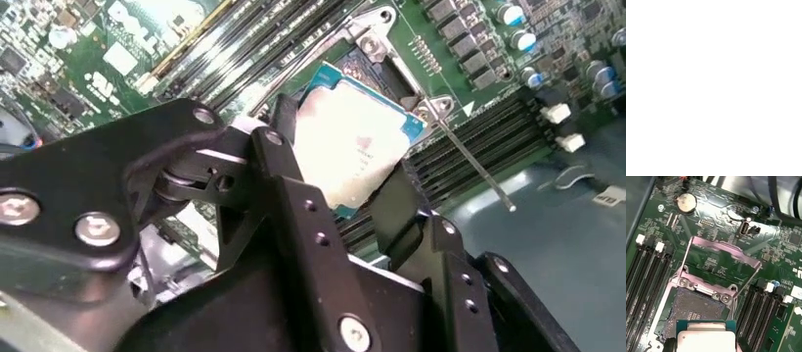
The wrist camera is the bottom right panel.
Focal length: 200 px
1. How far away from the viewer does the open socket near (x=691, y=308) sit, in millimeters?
211 millimeters
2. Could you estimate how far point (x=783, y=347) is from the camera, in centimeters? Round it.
22 centimeters
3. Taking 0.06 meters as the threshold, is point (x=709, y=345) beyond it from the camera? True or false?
true
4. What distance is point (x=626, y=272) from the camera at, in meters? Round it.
0.21 meters
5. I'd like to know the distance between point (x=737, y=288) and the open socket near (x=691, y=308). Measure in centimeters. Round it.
5 centimeters
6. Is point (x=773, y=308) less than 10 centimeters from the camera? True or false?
false
